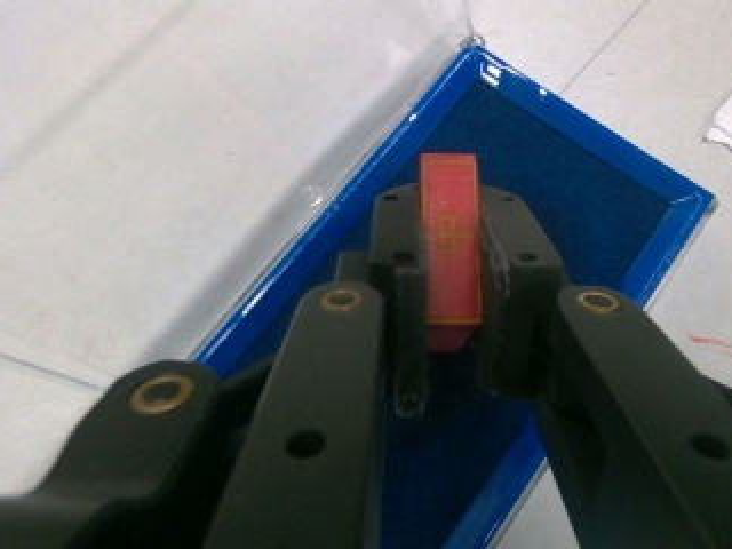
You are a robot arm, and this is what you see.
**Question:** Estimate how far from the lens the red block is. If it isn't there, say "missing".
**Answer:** 4.0 inches

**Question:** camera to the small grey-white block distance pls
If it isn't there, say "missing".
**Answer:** missing

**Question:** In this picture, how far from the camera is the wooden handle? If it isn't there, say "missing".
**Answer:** missing

